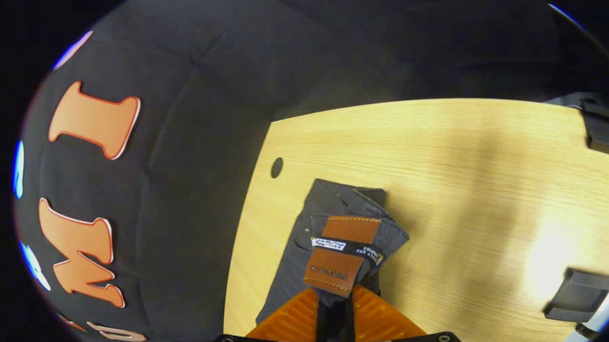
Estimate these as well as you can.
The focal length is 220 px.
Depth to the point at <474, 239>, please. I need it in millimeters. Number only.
161
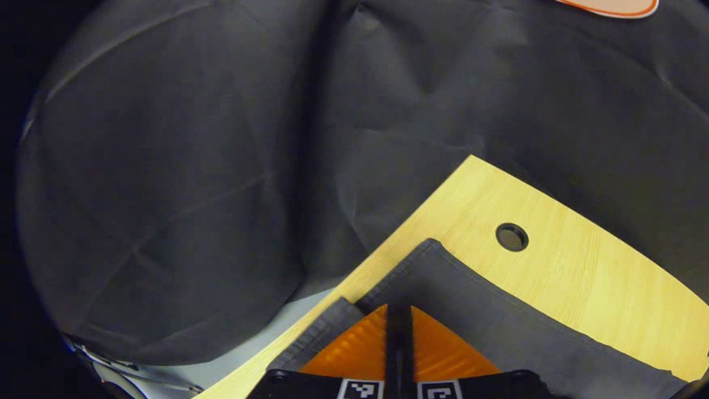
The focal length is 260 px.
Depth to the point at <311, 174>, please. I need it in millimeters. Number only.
688
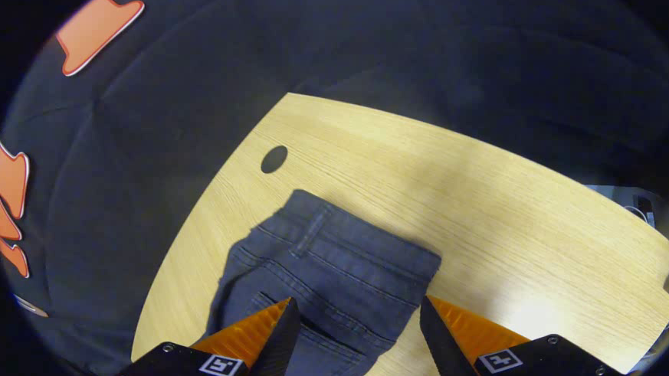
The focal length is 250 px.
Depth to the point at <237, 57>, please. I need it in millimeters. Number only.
348
